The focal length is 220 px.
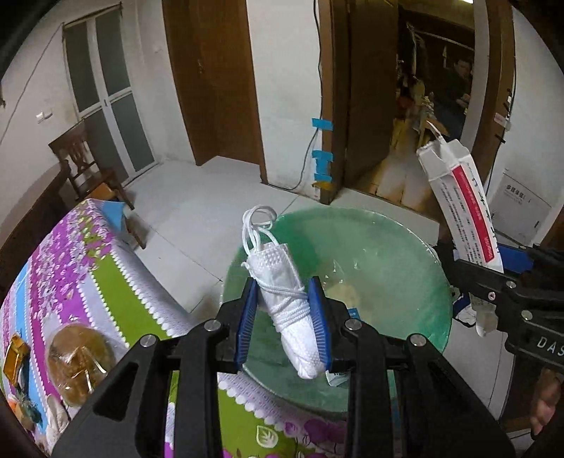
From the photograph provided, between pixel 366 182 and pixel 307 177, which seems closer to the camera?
pixel 307 177

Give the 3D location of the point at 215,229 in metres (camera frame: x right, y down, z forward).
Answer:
(-0.426, -0.026, 1.303)

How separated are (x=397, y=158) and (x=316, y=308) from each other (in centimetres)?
217.5

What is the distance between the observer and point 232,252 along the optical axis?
3.829ft

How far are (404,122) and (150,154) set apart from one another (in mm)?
3493

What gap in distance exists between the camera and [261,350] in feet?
0.66

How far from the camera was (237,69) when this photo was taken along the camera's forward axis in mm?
1224

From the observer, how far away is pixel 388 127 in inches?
63.81

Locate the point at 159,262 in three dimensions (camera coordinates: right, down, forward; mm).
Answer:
(-753, 175, 1145)

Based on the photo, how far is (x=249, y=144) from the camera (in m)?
1.70

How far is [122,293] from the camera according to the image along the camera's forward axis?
0.616ft

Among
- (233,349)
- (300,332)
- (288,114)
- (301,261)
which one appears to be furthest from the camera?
(288,114)

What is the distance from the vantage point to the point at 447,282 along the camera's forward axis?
182 mm

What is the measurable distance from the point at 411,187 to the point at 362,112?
0.71m

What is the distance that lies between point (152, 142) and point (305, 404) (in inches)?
101.13

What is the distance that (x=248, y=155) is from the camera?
180.0cm

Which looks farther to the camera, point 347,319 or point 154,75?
point 154,75

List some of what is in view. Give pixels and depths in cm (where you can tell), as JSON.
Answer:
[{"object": "box", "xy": [462, 208]}, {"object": "rolled white face mask", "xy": [289, 299], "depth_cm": 10.7}, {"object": "wooden chair", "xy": [88, 169]}, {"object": "wrapped brown bun", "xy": [79, 356]}, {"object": "gold wrapper", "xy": [14, 356]}, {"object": "green-lined trash bin", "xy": [398, 247], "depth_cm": 25.4}]
